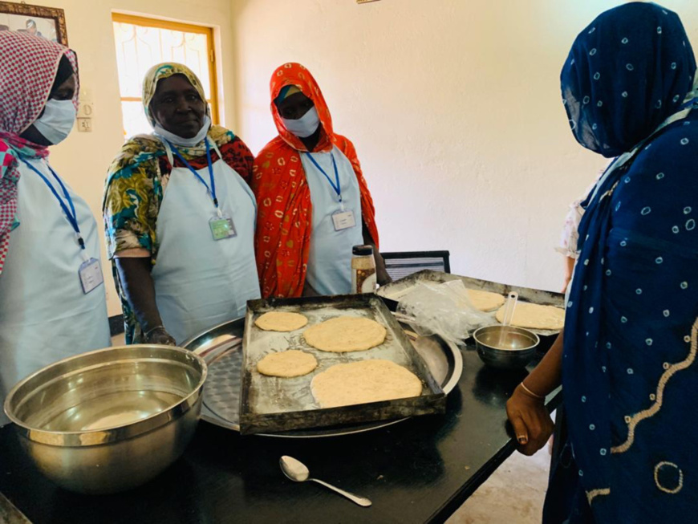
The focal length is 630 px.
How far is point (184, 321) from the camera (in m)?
1.840
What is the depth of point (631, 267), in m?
1.100
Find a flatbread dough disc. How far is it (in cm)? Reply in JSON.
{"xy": [363, 383], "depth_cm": 136.2}
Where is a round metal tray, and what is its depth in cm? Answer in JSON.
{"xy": [230, 373], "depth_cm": 148.5}
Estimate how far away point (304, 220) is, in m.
2.068
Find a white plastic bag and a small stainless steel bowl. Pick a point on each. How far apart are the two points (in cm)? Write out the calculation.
White plastic bag: at (442, 310), depth ≈ 177.6 cm
Small stainless steel bowl: at (507, 347), depth ≈ 159.6 cm
Offset across the image ≈ 15.9 cm
Depth offset = 177.6 - 159.6 = 18.0 cm
Distance = sqrt(offset across the image^2 + depth offset^2) = sqrt(15.9^2 + 18.0^2) = 24.0 cm
